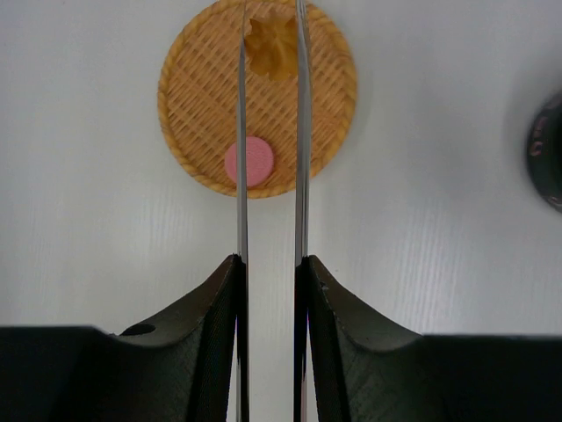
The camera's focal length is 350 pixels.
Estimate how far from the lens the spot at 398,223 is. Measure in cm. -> 30 cm
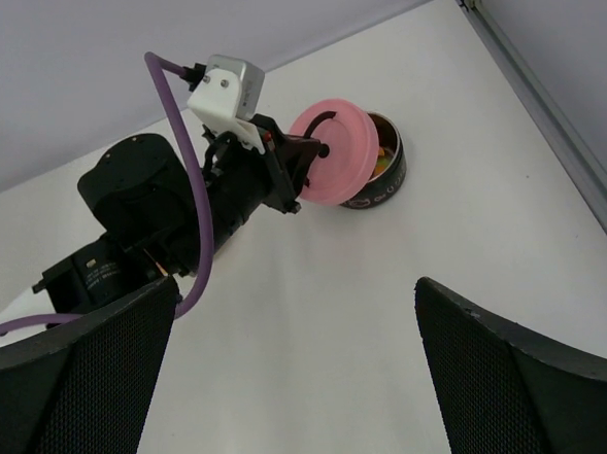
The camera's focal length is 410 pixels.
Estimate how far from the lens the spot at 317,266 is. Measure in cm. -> 53 cm
